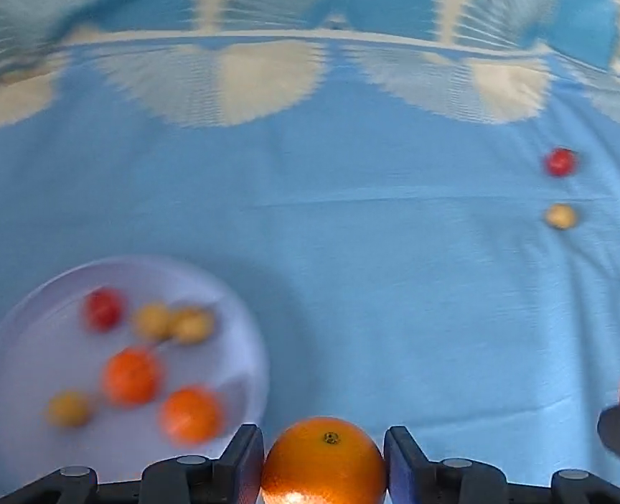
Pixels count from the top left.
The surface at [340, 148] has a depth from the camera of 50.7 centimeters.
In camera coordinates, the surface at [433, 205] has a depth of 47.3 centimeters.
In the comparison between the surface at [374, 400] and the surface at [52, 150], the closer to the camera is the surface at [374, 400].
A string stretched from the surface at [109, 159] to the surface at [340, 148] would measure 21.7 centimeters.
